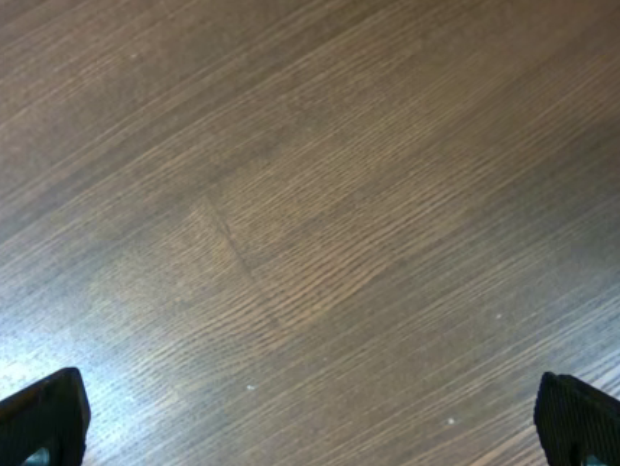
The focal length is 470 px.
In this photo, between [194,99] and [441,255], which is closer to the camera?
[441,255]

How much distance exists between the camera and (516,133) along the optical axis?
280mm

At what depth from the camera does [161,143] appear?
0.989 feet

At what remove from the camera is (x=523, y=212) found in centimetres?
27.7

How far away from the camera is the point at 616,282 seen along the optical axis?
0.881 ft

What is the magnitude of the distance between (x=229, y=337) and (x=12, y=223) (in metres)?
0.160

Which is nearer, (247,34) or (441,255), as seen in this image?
(441,255)

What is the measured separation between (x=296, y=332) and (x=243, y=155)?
0.114 meters

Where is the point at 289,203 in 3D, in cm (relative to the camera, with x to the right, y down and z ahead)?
(-1.2, -1.8, 29.1)

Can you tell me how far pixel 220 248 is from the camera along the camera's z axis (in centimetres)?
29.3

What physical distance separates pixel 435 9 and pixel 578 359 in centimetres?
23.0

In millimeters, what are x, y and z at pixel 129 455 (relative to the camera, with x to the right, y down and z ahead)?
(-109, 134, 289)

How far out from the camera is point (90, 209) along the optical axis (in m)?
0.302

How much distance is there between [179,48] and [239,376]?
21.2 centimetres

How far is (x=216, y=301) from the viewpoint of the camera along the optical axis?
29.1cm

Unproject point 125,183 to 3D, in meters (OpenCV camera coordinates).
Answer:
(-0.118, -0.032, 0.302)

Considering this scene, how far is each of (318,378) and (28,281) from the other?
7.63 inches

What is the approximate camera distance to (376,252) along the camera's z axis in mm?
283

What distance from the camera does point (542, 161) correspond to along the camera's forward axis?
27.8 centimetres

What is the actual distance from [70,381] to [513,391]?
25.2cm

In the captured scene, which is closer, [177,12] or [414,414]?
[414,414]
